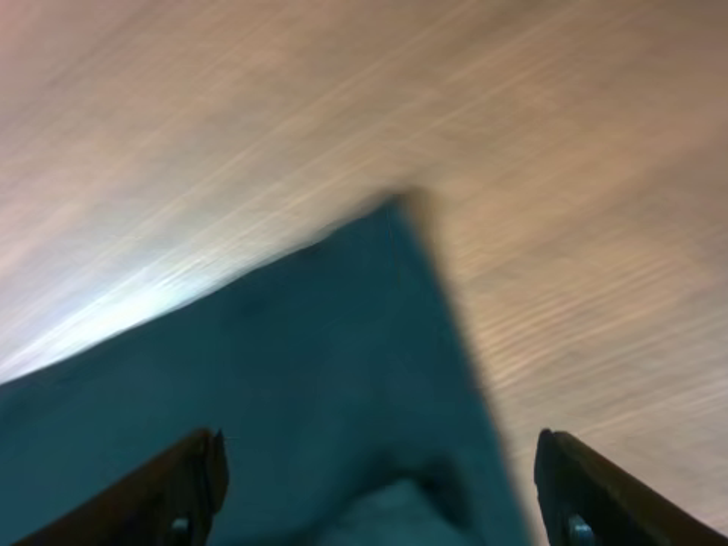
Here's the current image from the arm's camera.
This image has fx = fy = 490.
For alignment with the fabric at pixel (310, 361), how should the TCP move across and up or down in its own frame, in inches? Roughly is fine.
1 left and 3 down
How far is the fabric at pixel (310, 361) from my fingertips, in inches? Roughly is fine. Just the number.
7
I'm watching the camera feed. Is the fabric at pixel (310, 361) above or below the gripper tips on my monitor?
above
